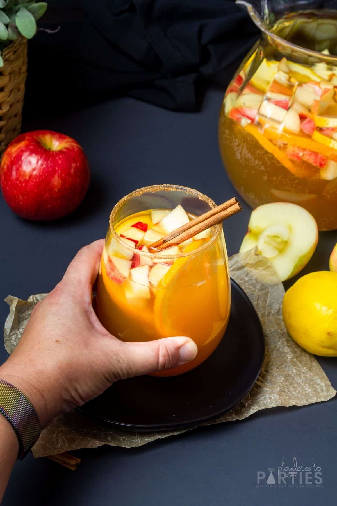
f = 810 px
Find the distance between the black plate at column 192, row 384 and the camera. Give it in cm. 56.4 cm.
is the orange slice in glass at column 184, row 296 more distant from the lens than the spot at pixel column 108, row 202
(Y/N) N.
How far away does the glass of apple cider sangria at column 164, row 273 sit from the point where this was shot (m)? 0.508 m.
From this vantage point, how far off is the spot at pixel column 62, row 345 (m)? 0.509 m.
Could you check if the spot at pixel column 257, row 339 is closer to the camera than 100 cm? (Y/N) Y.
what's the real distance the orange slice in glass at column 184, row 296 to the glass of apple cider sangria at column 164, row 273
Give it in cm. 2.1 cm.
